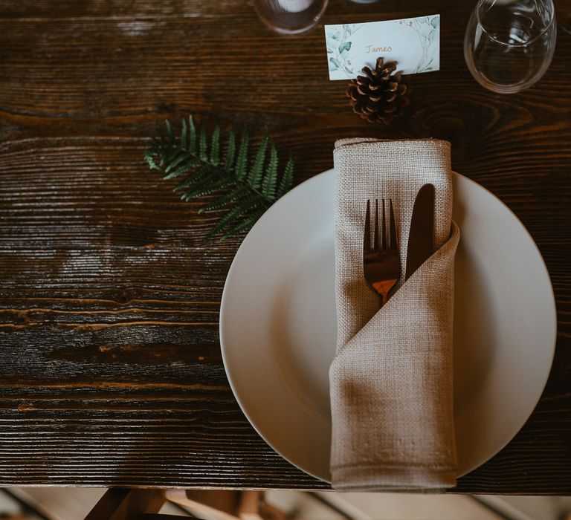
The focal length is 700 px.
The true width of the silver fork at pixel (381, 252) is 0.027 meters.
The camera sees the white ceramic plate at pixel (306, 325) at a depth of 0.578 meters.
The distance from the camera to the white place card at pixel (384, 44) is 0.588 meters.
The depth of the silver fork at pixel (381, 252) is 0.547 meters.
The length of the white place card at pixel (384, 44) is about 0.095 meters.
